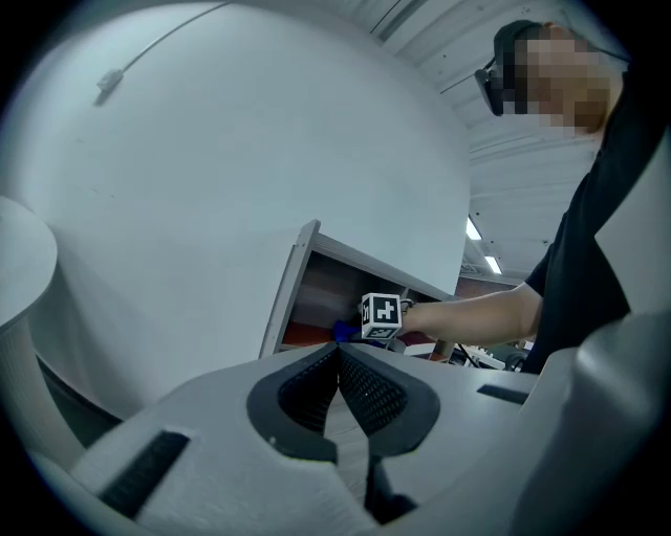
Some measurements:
3D dist pixel (x=279, y=177) to pixel (x=305, y=236): 19.7 centimetres
3D dist pixel (x=475, y=276) to pixel (x=277, y=183): 562.8 centimetres
3D dist pixel (x=338, y=244) to pixel (x=351, y=284): 13.9 centimetres
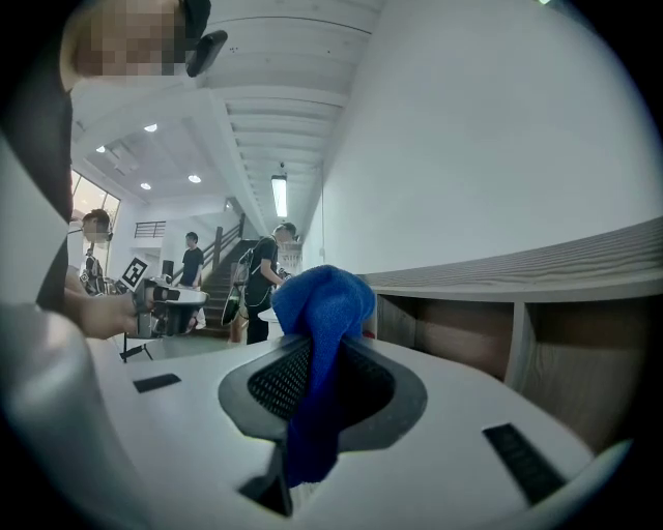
3D dist pixel (x=262, y=201) to pixel (x=452, y=255): 320.9 centimetres
3D dist pixel (x=290, y=371) to pixel (x=461, y=263): 37.0 centimetres
3D dist pixel (x=348, y=140) to pixel (x=318, y=215): 117.1 centimetres
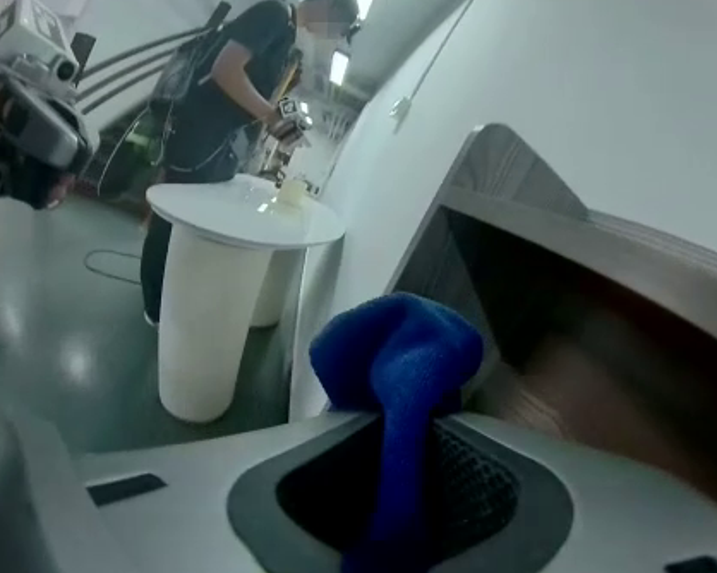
3D dist pixel (x=457, y=436) to pixel (x=410, y=412): 2.2 centimetres
3D dist pixel (x=275, y=325) to pixel (x=388, y=127): 123.5 centimetres
3D dist pixel (x=354, y=230) to pixel (x=192, y=160): 64.6 centimetres
